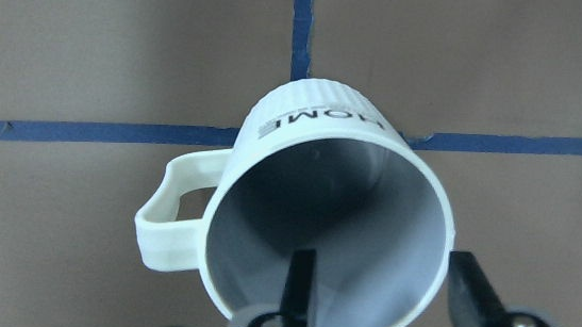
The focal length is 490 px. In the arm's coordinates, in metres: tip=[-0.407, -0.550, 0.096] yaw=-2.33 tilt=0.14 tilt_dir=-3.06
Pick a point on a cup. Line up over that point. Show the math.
Cup: at (320, 176)
Where the gripper would land: (349, 178)
Error right in the image ≈ -0.015 m
Error up in the image ≈ 0.003 m
Image right, in the arm's axes = (cos(yaw), sin(yaw)) = (cos(-2.33), sin(-2.33)) = (-0.688, -0.725)
Image up, in the arm's axes = (-sin(yaw), cos(yaw)) = (0.725, -0.688)
Move = error right * image right + error up * image up = -0.015 * (-0.688, -0.725) + 0.003 * (0.725, -0.688) = (0.012, 0.009) m
Goal = tip + move = (-0.407, -0.550) + (0.012, 0.009) = (-0.395, -0.541) m
Distance to move = sqrt(0.012^2 + 0.009^2) = 0.015 m
Lined up to begin with (within 0.02 m)? 0.015 < 0.02, so yes
